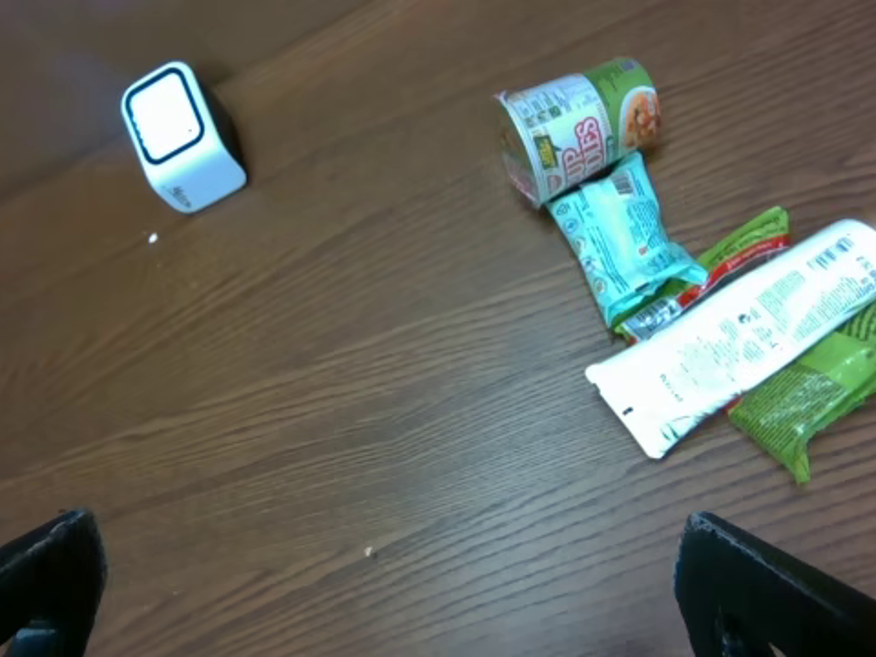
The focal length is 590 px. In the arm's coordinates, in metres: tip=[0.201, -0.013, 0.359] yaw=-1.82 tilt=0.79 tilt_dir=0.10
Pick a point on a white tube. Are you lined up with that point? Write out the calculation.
White tube: pixel (670, 380)
Spot straight below the gripper: (555, 518)
Error right in the image ~ 0.082 m
Error up in the image ~ 0.087 m
Image right, in the arm's axes = (cos(yaw), sin(yaw)) = (cos(-1.82), sin(-1.82)) = (-0.247, -0.969)
Image up, in the arm's axes = (-sin(yaw), cos(yaw)) = (0.969, -0.247)
Move = error right * image right + error up * image up = 0.082 * (-0.247, -0.969) + 0.087 * (0.969, -0.247) = (0.064, -0.101) m
Target = tip + move = (0.201, -0.013) + (0.064, -0.101) = (0.265, -0.114) m
Length of the move = sqrt(0.064**2 + (-0.101)**2) = 0.120 m
Lined up (within 0.02 m)? 0.120 >= 0.02, so no
